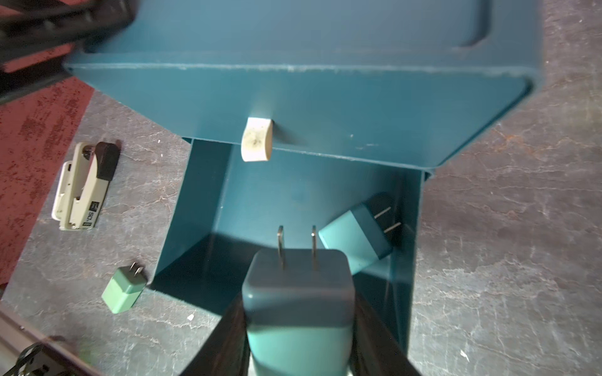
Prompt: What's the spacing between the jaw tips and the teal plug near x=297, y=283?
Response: The teal plug near x=297, y=283 is 1.1 in away.

